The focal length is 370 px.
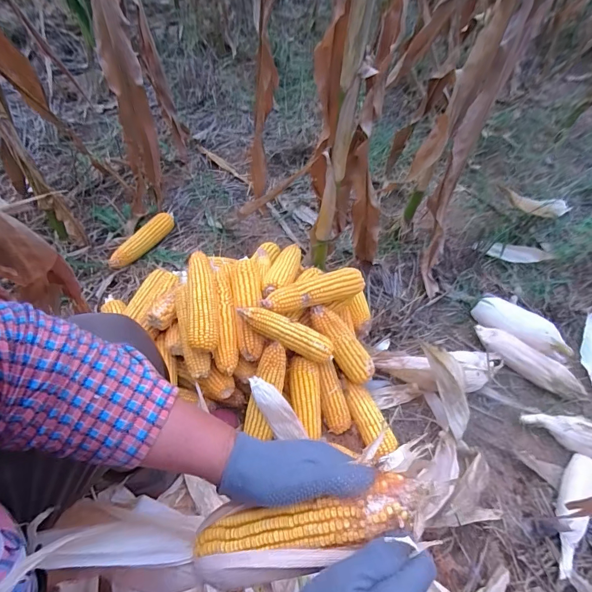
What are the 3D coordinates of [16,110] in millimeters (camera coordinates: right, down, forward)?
(-1005, -669, 1328)

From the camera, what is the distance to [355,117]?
61.8 cm

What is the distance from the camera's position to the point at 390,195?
112.0 cm

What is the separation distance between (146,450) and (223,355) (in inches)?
15.74

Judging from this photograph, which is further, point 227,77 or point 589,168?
point 227,77

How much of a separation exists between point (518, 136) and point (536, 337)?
96.4 cm

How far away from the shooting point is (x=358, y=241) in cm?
96.8

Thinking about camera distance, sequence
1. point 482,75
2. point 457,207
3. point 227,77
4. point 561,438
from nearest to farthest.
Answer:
point 482,75 < point 561,438 < point 457,207 < point 227,77

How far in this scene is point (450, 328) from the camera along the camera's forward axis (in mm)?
974

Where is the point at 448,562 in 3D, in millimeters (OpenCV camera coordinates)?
(280, 490, 678)

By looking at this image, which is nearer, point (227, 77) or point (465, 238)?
point (465, 238)

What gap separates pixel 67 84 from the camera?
1496 mm

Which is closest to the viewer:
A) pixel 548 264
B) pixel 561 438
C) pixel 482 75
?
pixel 482 75

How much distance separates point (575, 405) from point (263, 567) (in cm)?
87.8

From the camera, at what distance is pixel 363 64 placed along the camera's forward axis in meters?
0.560

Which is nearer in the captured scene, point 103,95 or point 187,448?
point 187,448

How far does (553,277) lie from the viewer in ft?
3.513

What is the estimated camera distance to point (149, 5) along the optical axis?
182.6cm

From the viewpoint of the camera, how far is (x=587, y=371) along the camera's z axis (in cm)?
90.8

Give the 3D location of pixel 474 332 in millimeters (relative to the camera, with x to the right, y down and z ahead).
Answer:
(470, 97, 972)

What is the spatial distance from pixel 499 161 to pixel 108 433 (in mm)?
1638

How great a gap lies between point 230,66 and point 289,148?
61.2 cm

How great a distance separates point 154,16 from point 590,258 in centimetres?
217.1
